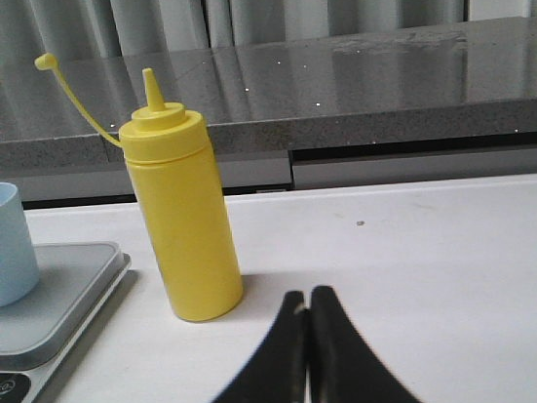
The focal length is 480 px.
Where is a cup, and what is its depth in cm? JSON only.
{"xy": [18, 261], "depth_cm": 37.8}
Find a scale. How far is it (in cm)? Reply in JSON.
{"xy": [44, 324], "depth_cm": 36.2}
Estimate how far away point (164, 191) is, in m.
0.350
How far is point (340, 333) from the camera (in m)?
0.090
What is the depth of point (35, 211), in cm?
64.4
